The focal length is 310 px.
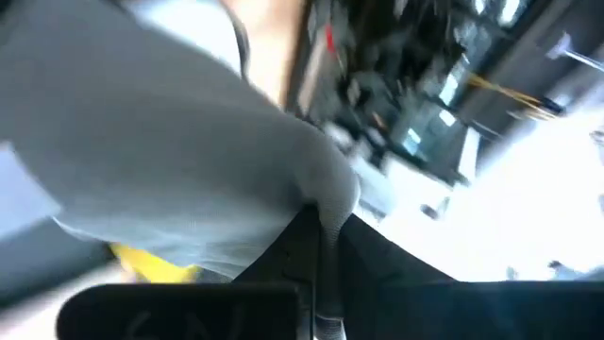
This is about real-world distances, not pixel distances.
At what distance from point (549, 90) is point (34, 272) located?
5014 mm

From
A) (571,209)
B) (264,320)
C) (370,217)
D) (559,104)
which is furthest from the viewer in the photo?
(370,217)

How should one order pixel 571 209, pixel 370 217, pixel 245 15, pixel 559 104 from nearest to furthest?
pixel 245 15 → pixel 571 209 → pixel 559 104 → pixel 370 217

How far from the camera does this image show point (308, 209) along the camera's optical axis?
10.0 cm

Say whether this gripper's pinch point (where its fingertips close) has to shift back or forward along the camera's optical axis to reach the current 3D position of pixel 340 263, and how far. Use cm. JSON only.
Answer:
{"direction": "back", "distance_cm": 2.2}

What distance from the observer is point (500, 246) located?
3340 mm

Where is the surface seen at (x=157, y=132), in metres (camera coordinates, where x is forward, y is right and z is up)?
(0.137, -0.064, 0.016)

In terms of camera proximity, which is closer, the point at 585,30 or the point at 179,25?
the point at 179,25

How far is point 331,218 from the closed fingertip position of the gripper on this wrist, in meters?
0.016

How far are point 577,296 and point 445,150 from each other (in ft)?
17.983

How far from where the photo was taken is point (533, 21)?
3.600 m

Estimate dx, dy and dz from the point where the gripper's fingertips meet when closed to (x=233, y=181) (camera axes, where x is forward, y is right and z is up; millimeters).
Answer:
(16, -38, 13)

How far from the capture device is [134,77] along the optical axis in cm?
14.7

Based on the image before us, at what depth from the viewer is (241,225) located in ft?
0.422

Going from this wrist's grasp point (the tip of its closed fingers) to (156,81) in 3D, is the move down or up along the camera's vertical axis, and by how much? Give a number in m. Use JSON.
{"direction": "up", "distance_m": 0.059}

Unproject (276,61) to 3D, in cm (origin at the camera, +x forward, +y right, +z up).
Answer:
(58.6, -4.6, 20.1)

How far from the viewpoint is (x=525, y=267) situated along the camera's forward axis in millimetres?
2940

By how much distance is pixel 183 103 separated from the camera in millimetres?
136

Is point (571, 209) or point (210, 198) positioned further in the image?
point (571, 209)

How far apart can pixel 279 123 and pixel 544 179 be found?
13.492 feet

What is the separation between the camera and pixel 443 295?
0.131ft

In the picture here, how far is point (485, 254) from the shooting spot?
3.479m

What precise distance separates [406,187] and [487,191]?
1.515 m

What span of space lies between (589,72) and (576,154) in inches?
43.37

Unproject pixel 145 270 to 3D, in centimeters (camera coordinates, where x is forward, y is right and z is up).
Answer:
(37.7, -19.0, -12.6)

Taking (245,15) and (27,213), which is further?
(245,15)

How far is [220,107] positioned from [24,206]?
23.3 cm
